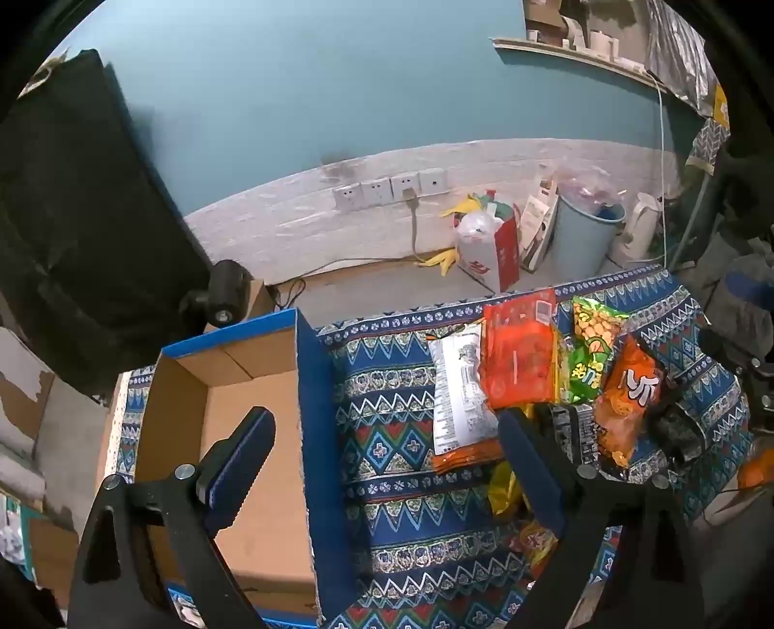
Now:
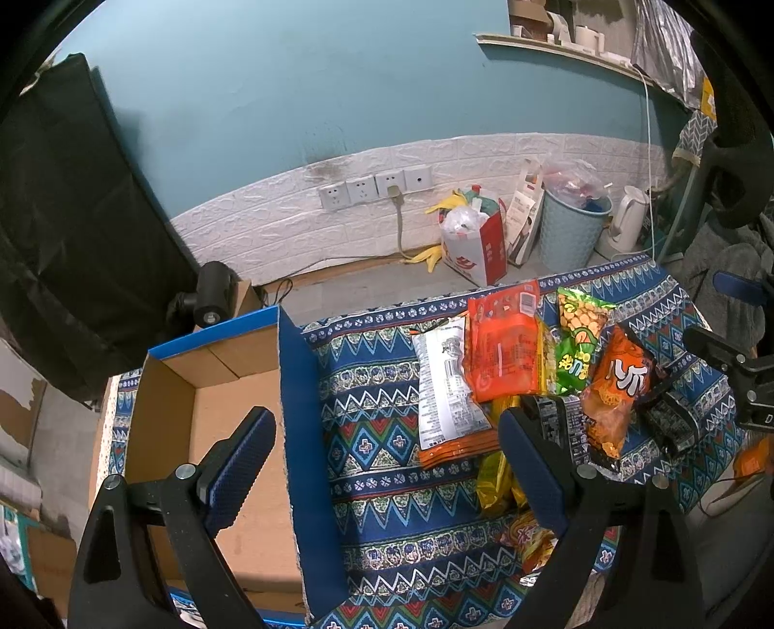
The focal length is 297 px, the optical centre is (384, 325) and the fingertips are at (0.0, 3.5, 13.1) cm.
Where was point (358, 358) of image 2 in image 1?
[374, 362]
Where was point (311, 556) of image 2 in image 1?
[323, 558]
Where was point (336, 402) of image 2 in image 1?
[351, 406]
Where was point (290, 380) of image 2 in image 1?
[306, 382]
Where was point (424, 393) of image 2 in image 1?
[440, 398]
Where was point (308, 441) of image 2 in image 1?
[323, 444]
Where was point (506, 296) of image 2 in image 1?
[522, 304]
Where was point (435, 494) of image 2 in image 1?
[447, 499]
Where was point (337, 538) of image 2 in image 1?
[349, 541]
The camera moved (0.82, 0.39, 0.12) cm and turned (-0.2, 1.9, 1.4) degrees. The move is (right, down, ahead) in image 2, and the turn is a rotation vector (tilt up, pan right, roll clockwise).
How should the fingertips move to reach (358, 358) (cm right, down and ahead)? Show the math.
Same point in image 1: (374, 362)
Lens distortion: small
Corrected for the turn = (374, 362) rotated by (0.2, -1.9, -1.4) degrees = (365, 361)
Parallax in x = 365 - 358 = 7 px, too small to triangulate
Depth ≈ 36.3 cm
Right of the camera = (x - centre x) * depth / focal length = (358 - 384) * 36.3 / 297 = -3.2 cm
Down from the camera = (y - centre y) * depth / focal length = (358 - 325) * 36.3 / 297 = 4.0 cm
From the fingertips = (right, down, depth) - fingertips = (-3.2, 4.0, 36.3) - (0.0, 3.5, 13.1) = (-3.2, 0.5, 23.2) cm
Between the fingers? no
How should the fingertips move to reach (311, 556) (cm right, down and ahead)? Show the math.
Same point in image 1: (323, 558)
Lens distortion: too large to triangulate
Depth ≈ 16.9 cm
Right of the camera ≈ -5.6 cm
Down from the camera ≈ 17.4 cm
From the fingertips = (right, down, depth) - fingertips = (-5.6, 17.4, 16.9) - (0.0, 3.5, 13.1) = (-5.6, 13.9, 3.8) cm
Between the fingers? no
